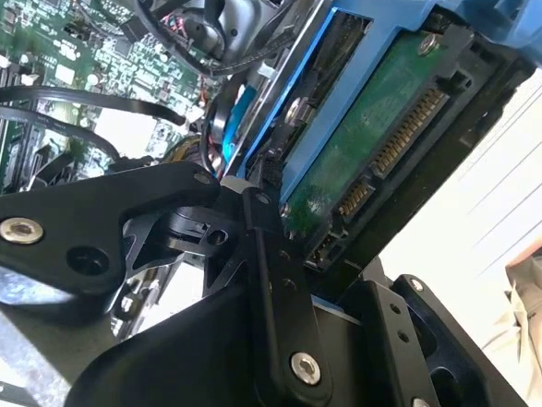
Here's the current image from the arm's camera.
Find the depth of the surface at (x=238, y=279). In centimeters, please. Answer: around 9.2 centimeters
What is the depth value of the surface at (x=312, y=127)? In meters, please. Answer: around 0.138 meters
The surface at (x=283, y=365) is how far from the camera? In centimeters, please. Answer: around 6.2 centimeters
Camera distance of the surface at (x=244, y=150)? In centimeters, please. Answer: around 20.0 centimeters
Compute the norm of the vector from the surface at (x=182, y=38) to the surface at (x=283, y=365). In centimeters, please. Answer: around 28.4 centimeters
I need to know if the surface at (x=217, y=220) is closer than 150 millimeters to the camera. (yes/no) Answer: yes
